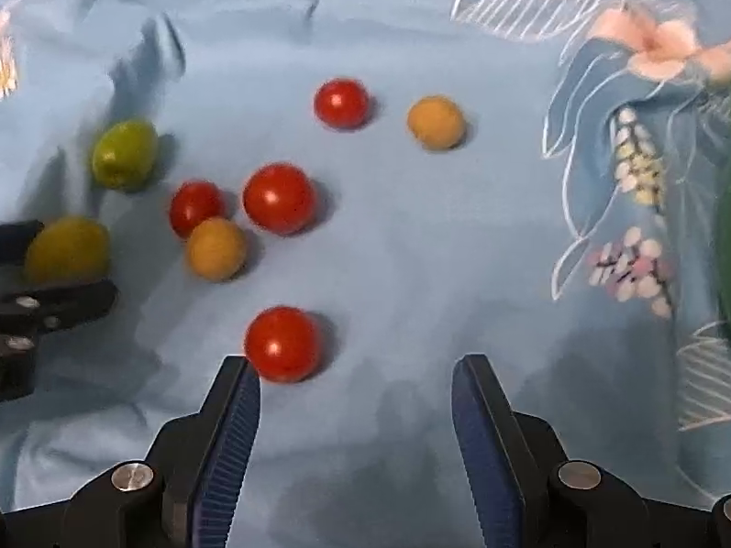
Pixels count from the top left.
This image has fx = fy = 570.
After mirroring the image left-to-right, which would appear higher, the green fruit at (126,152) or the red tomato at (283,346)?
Answer:
the green fruit
If the picture were gradually cropped from its left side, which of the red tomato at (283,346) or the green fruit at (126,152) would survive longer?
Answer:
the red tomato
